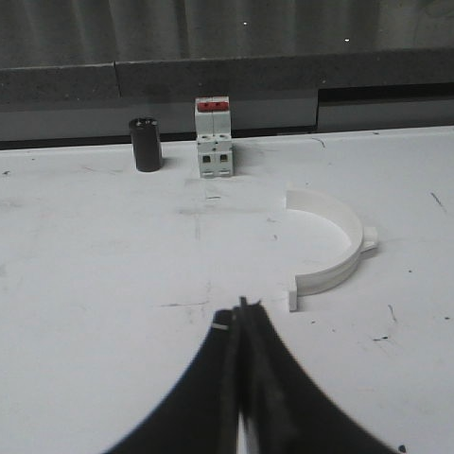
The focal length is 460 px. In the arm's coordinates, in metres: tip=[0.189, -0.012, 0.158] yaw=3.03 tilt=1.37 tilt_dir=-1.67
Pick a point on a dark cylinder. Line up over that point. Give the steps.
Dark cylinder: at (143, 128)
Spot straight below the gripper: below the image
Offset right in the image ~ -0.102 m
Offset up in the image ~ 0.369 m
Image right, in the arm's axes = (cos(yaw), sin(yaw)) = (cos(3.03), sin(3.03)) = (-0.994, 0.111)
Image up, in the arm's axes = (-sin(yaw), cos(yaw)) = (-0.111, -0.994)
Move = offset right * image right + offset up * image up = -0.102 * (-0.994, 0.111) + 0.369 * (-0.111, -0.994) = (0.060, -0.378) m
Target = tip + move = (0.189, -0.012) + (0.060, -0.378) = (0.249, -0.390) m
Distance to move = sqrt(0.060**2 + (-0.378)**2) = 0.383 m
Lined up to begin with (within 0.02 m)? 0.383 >= 0.02, so no
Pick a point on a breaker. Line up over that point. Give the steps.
Breaker: at (212, 111)
Spot straight below the gripper: below the image
Offset right in the image ~ -0.029 m
Offset up in the image ~ 0.368 m
Image right, in the arm's axes = (cos(yaw), sin(yaw)) = (cos(3.03), sin(3.03)) = (-0.994, 0.111)
Image up, in the arm's axes = (-sin(yaw), cos(yaw)) = (-0.111, -0.994)
Move = offset right * image right + offset up * image up = -0.029 * (-0.994, 0.111) + 0.368 * (-0.111, -0.994) = (-0.012, -0.369) m
Target = tip + move = (0.189, -0.012) + (-0.012, -0.369) = (0.177, -0.381) m
Distance to move = sqrt((-0.012)**2 + (-0.369)**2) = 0.369 m
Lined up to begin with (within 0.02 m)? 0.369 >= 0.02, so no
